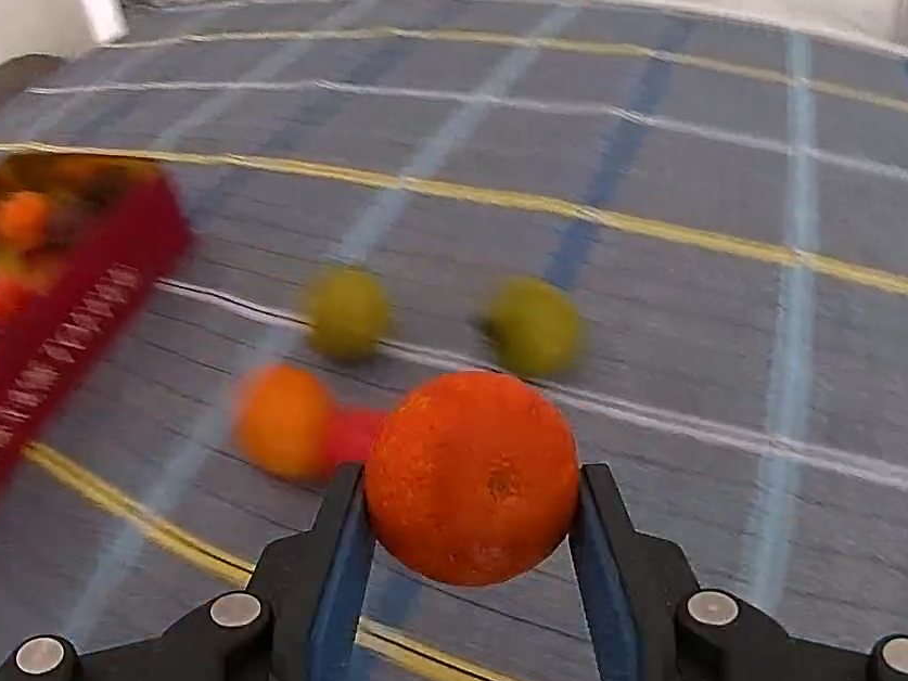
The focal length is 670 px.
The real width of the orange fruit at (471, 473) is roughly 3.6 cm.
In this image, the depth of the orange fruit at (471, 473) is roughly 10.3 cm.
